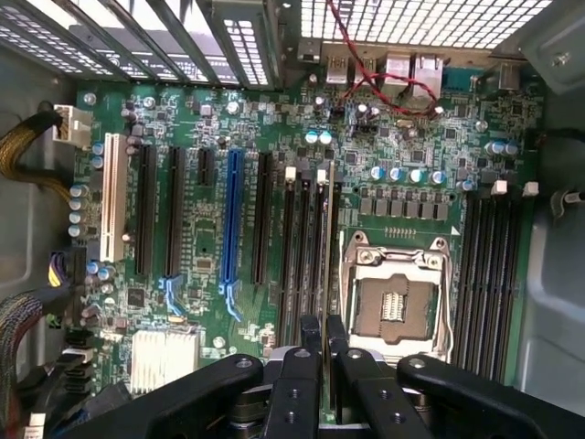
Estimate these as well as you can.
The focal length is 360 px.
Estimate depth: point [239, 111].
~0.246 metres

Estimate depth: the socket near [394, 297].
~0.248 metres

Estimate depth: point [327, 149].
~0.245 metres

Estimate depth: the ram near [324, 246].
~0.245 metres

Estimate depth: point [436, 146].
~0.244 metres

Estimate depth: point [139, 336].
~0.245 metres

